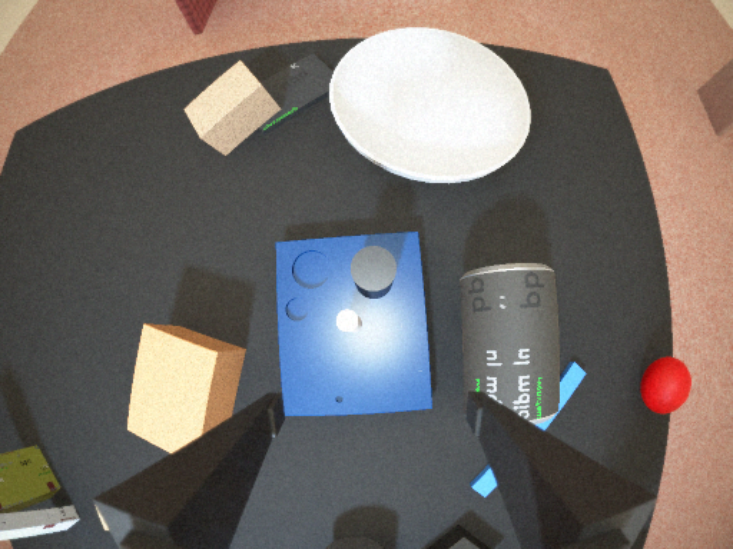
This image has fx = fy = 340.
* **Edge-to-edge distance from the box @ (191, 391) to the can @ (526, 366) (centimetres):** 18
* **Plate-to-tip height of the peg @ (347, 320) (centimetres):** 6
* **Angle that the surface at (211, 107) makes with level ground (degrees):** 10
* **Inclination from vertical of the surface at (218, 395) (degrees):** 0
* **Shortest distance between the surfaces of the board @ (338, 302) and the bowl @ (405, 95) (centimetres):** 4
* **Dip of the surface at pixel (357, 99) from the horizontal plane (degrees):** 42
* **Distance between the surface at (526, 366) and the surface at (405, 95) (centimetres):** 27
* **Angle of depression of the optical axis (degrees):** 80
